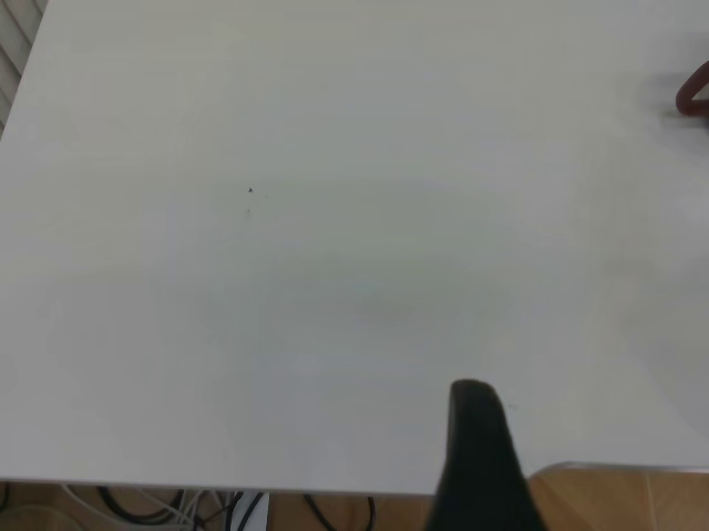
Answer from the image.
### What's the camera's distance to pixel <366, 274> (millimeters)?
531mm

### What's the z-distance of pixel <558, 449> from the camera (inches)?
18.5in

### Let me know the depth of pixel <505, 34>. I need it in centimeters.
63.8cm

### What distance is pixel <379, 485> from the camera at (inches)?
18.2in

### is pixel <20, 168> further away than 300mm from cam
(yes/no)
Yes

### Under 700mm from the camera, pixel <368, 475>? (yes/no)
Yes

